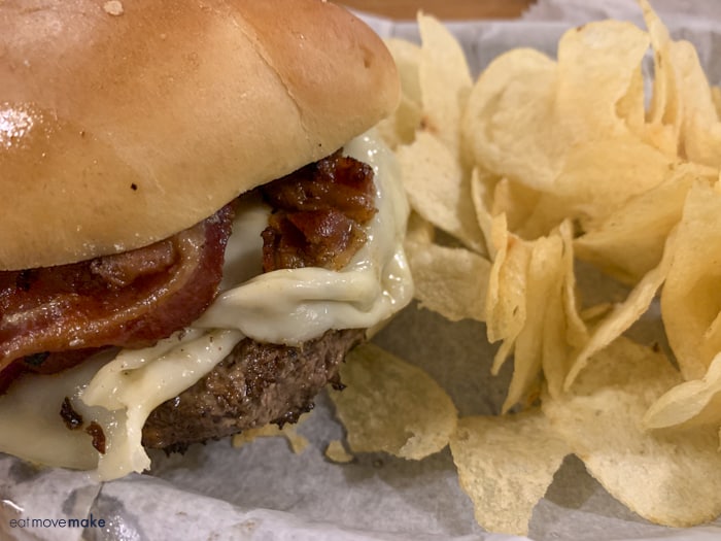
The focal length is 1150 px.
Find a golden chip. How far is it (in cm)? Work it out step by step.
Location: (442, 81)
Opposite edges: (435, 19), (454, 157)
Apparent size = √((454 - 435)² + (157 - 19)²) = 139 px
True size ≈ 4.3 cm
Depth = focal length × true size / apparent size = 1150 × 4.3 / 139 = 35.6 cm
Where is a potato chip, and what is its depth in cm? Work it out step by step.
Location: (536, 315)
Opposite edges: (507, 410), (554, 235)
Apparent size = √((554 - 507)² + (410 - 235)²) = 181 px
True size ≈ 4.9 cm
Depth = focal length × true size / apparent size = 1150 × 4.9 / 181 = 31.1 cm
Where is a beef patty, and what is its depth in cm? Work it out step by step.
Location: (250, 391)
Opposite edges: (143, 438), (364, 337)
Apparent size = √((364 - 143)² + (438 - 337)²) = 243 px
True size ≈ 5.8 cm
Depth = focal length × true size / apparent size = 1150 × 5.8 / 243 = 27.4 cm
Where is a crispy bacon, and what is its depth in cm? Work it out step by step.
Location: (318, 214)
Opposite edges: (265, 271), (366, 164)
Apparent size = √((366 - 265)² + (271 - 164)²) = 147 px
True size ≈ 3.6 cm
Depth = focal length × true size / apparent size = 1150 × 3.6 / 147 = 28.2 cm
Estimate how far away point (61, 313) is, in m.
0.253
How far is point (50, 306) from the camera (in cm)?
25.3
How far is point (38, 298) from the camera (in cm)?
25.3
